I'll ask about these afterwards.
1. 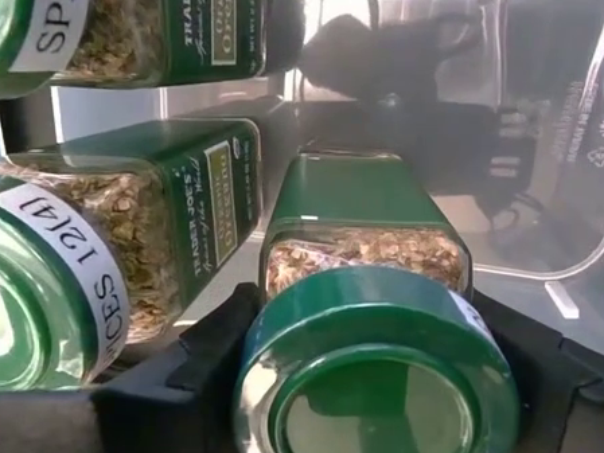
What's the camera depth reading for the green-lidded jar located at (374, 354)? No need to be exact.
6 centimeters

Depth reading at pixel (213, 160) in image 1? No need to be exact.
13 centimeters

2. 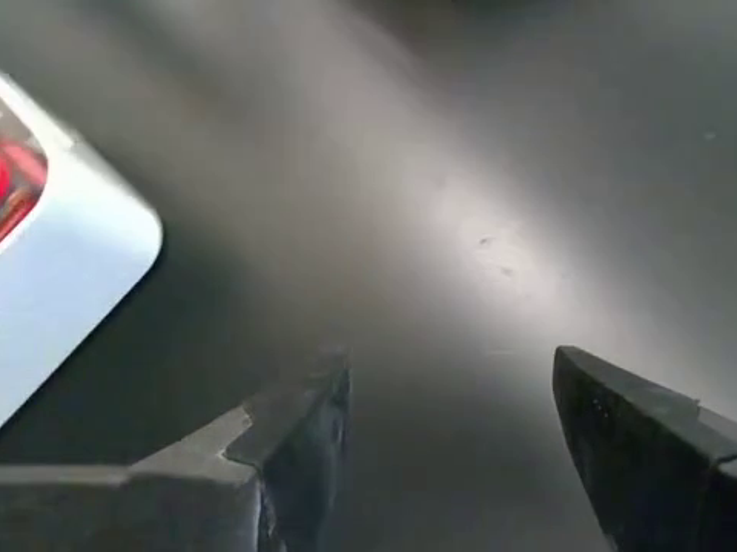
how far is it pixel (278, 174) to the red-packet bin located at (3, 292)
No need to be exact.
13 centimeters

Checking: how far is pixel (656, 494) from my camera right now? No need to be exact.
6 centimeters

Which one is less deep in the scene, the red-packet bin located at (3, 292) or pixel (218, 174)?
the red-packet bin located at (3, 292)

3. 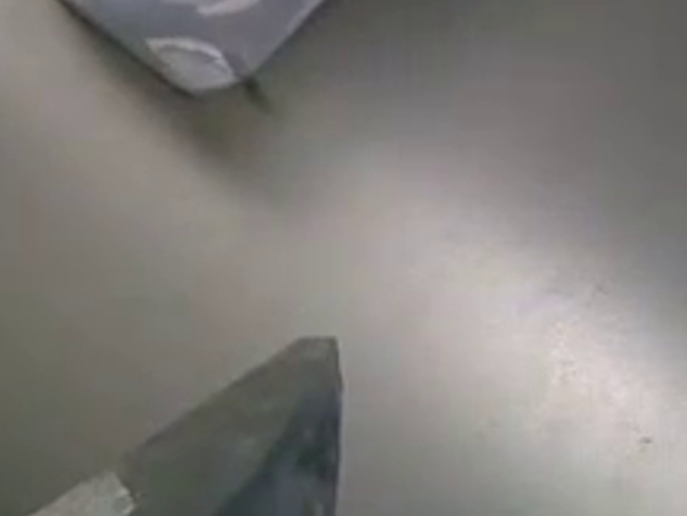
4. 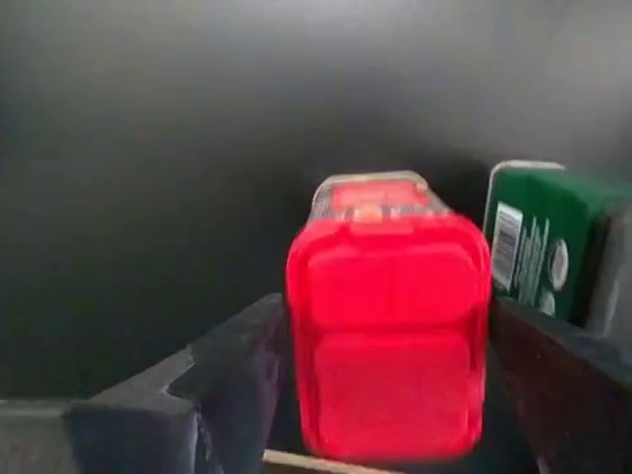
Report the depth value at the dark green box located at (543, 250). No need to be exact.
12 centimeters

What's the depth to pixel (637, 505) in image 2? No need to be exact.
7 centimeters

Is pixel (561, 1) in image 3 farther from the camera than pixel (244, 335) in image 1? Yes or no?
yes

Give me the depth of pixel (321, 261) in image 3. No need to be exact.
34 centimeters

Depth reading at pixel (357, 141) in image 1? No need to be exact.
17 centimeters

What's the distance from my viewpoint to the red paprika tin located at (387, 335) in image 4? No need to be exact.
9 centimeters

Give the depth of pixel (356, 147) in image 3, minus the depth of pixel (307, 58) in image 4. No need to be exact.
20 centimeters

